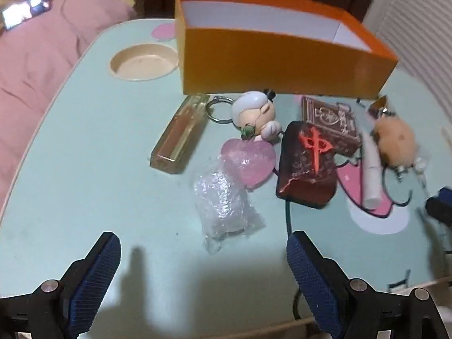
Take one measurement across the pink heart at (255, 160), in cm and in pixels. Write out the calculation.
Physical span ≈ 3.3 cm
Opposite edges: (238, 138), (268, 177)
Apparent span = √((268 − 238)² + (177 − 138)²) = 49 px
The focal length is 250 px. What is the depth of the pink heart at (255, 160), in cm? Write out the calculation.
Depth = focal length × physical span ÷ apparent span = 250 × 3.3 ÷ 49 = 16.8 cm
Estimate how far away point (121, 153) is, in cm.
17.2
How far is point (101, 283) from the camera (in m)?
0.085
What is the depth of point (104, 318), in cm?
11.0
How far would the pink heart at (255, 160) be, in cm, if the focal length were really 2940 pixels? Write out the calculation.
Depth = focal length × physical span ÷ apparent span = 2940 × 3.3 ÷ 49 = 198.0 cm
